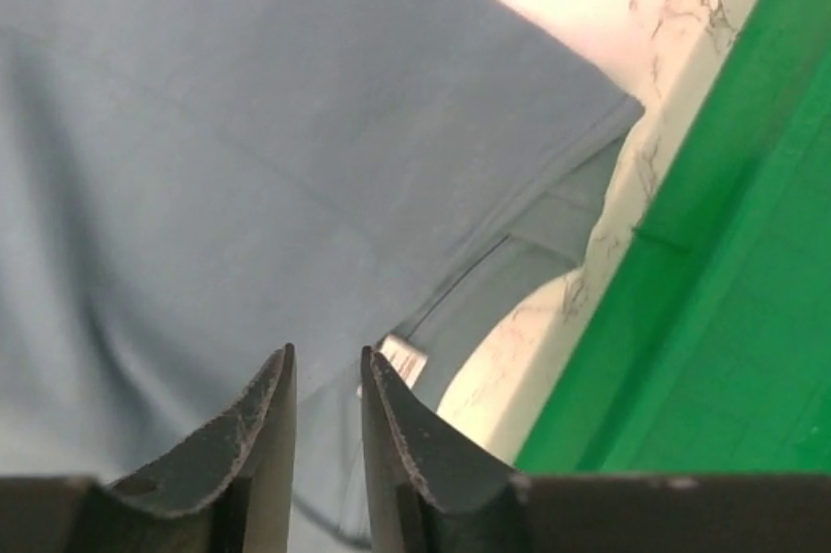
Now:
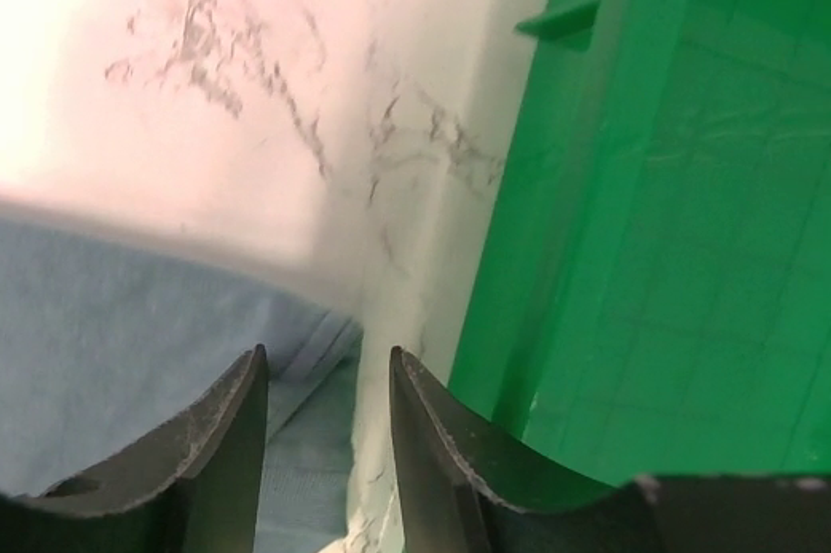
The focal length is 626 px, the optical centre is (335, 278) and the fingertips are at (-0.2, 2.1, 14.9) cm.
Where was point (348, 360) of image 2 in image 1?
[619, 139]
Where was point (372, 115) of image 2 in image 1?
out of view
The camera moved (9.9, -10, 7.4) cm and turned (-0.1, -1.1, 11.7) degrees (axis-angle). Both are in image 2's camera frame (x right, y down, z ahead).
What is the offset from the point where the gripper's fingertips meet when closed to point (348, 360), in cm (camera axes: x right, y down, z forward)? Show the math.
In image 1: (619, 139)
Lens distortion: small
Without the rotation = (619, 139) rotated by (0.1, 1.1, -11.7) degrees = (599, 80)
Parallax in y = 80 - 360 = -280 px
Pixels from centre = 80 - 278 = -198 px
Depth = (focal length * move down - pixels from centre * move ahead) / parallax = (626 * (-10) - (-198) * 7.4) / (-280) = (-6260 - (-1465.2)) / (-280) = -4794.8 / (-280) = 17.1 cm
Right of the camera = (x - centre x) * depth / focal length = (348 - 335) * 17.1 / 626 = 0.4 cm
Down from the camera = (y - centre y) * depth / focal length = (360 - 278) * 17.1 / 626 = 2.2 cm
Offset = (right, down, depth) - fingertips = (0.4, 2.2, 17.1) - (-0.2, 2.1, 14.9) = (0.6, 0.1, 2.2) cm
If I closed now, would that point be between the fingertips? maybe
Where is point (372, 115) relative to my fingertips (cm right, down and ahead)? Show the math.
In image 1: out of view, so can't triangulate
Estimated depth ~ 16.5 cm
Right of the camera = (x - centre x) * depth / focal length = (372 - 335) * 16.5 / 626 = 1.0 cm
Down from the camera = (y - centre y) * depth / focal length = (115 - 278) * 16.5 / 626 = -4.3 cm
Offset = (right, down, depth) - fingertips = (1.0, -4.3, 16.5) - (-0.2, 2.1, 14.9) = (1.2, -6.4, 1.6) cm
If I closed now, would that point be between the fingertips? no
